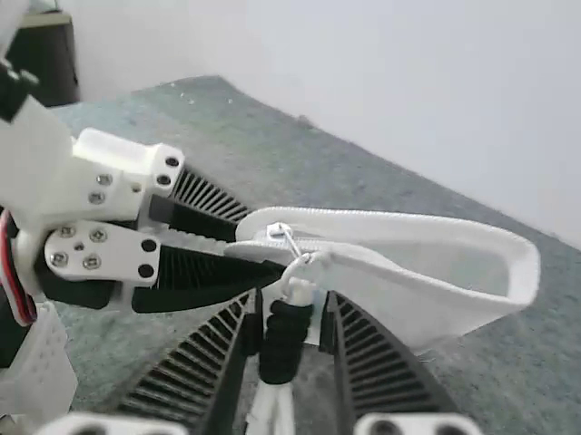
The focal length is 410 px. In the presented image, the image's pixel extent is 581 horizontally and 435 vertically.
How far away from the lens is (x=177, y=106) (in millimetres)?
729

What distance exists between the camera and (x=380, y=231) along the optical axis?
7.37 inches

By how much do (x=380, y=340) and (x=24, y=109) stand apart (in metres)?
0.135

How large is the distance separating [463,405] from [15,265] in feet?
1.095

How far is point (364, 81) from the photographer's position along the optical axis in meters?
0.633

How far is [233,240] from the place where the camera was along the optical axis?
20.6cm

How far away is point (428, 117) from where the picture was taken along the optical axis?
0.595m

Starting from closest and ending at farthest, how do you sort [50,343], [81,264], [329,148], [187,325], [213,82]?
[81,264] < [50,343] < [187,325] < [329,148] < [213,82]

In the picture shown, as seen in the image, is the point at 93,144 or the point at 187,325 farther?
the point at 187,325

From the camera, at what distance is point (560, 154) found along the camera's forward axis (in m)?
0.511

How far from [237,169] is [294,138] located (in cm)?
14.7

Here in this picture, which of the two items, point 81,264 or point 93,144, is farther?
point 93,144

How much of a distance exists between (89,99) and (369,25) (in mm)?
997

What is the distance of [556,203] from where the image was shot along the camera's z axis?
0.540 meters

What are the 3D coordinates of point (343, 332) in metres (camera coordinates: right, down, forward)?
(0.012, 0.030, 0.108)

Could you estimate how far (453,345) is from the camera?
1.272 feet

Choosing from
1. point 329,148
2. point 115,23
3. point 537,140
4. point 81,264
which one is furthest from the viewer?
point 115,23

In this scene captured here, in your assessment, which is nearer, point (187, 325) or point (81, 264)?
point (81, 264)

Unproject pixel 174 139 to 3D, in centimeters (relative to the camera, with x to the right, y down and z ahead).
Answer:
(-19.3, -12.2, 63.2)

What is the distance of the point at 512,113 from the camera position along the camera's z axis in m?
0.523

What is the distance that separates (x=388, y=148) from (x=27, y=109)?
0.576 metres

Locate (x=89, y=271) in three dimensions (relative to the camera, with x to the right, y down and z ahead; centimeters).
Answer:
(-7.9, 2.0, 15.5)

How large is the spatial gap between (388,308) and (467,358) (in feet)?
0.743
